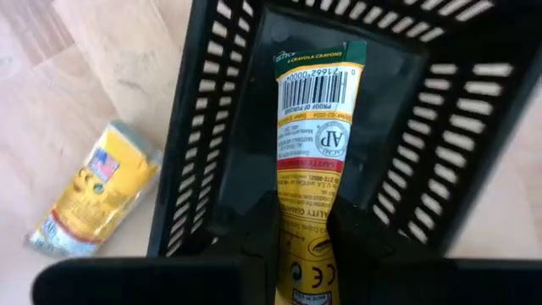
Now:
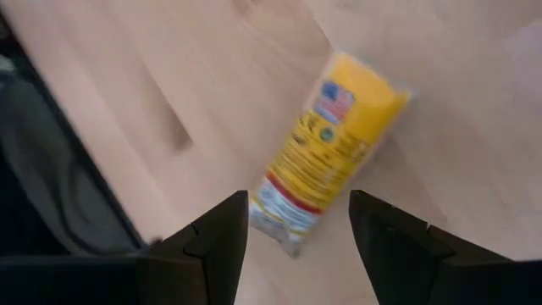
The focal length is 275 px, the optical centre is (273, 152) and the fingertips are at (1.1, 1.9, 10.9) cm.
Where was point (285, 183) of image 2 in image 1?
[65, 220]
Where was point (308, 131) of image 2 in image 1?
[84, 184]
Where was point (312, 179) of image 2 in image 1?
[87, 219]
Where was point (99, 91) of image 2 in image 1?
out of view
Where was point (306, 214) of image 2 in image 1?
[85, 244]
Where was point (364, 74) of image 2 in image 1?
[127, 146]
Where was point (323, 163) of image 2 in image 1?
[96, 208]
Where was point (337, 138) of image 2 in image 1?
[106, 192]
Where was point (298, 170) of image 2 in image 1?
[76, 211]
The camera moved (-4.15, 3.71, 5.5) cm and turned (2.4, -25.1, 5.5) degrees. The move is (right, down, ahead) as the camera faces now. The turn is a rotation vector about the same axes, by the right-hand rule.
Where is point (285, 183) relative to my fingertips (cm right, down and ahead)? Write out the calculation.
In image 1: (65, 220)
Lens distortion: small
Without the rotation = (65, 220) rotated by (-2.4, 25.1, -5.5) degrees = (219, 230)
Shift in x = 219 − 285 = -66 px
Pixels from centre = 219 − 273 = -54 px
Depth = (focal length × move right − pixels from centre × move ahead) / shift = (275 × (-4.15) − (-54) × 5.5) / (-66) = (-1141.25 − (-297)) / (-66) = -844.25 / (-66) = 12.8 cm
Right of the camera = (x − centre x) × depth / focal length = (285 − 273) × 12.8 / 275 = 0.6 cm
Down from the camera = (y − centre y) × depth / focal length = (183 − 152) × 12.8 / 275 = 1.4 cm
From the fingertips = (right, down, depth) − fingertips = (0.6, 1.4, 12.8) − (1.1, 1.9, 10.9) = (-0.5, -0.5, 1.9) cm
Between the fingers? no
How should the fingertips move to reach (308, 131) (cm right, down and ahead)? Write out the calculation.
In image 1: (84, 184)
Lens distortion: small
Without the rotation = (84, 184) rotated by (-2.4, 25.1, -5.5) degrees = (230, 200)
Shift in x = 230 − 308 = -78 px
Pixels from centre = 230 − 273 = -43 px
Depth = (focal length × move right − pixels from centre × move ahead) / shift = (275 × (-4.15) − (-43) × 5.5) / (-78) = (-1141.25 − (-236.5)) / (-78) = -904.75 / (-78) = 11.6 cm
Right of the camera = (x − centre x) × depth / focal length = (308 − 273) × 11.6 / 275 = 1.5 cm
Down from the camera = (y − centre y) × depth / focal length = (131 − 152) × 11.6 / 275 = -0.9 cm
From the fingertips = (right, down, depth) − fingertips = (1.5, -0.9, 11.6) − (1.1, 1.9, 10.9) = (0.4, -2.8, 0.7) cm
Between the fingers? no
